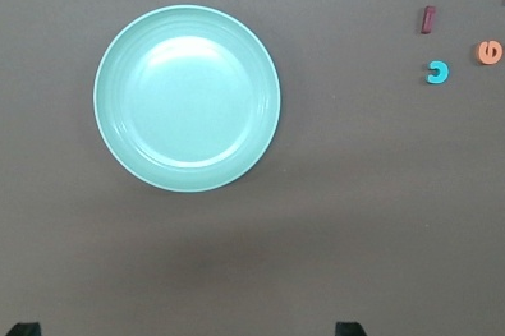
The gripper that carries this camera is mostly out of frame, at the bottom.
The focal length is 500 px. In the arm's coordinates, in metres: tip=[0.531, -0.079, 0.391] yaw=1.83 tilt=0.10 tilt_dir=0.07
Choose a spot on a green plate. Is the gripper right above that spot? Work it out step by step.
Green plate: pixel (188, 99)
Spot straight below the gripper: (218, 135)
Error right in the image ≈ -0.031 m
Error up in the image ≈ 0.041 m
Image right, in the arm's axes = (cos(yaw), sin(yaw)) = (cos(1.83), sin(1.83)) = (-0.256, 0.967)
Image up, in the arm's axes = (-sin(yaw), cos(yaw)) = (-0.967, -0.256)
Move = error right * image right + error up * image up = -0.031 * (-0.256, 0.967) + 0.041 * (-0.967, -0.256) = (-0.032, -0.040) m
Goal = tip + move = (0.531, -0.079) + (-0.032, -0.040) = (0.499, -0.119) m
Length of the move = sqrt((-0.032)^2 + (-0.040)^2) = 0.051 m
Lined up (within 0.02 m)? 0.051 >= 0.02, so no
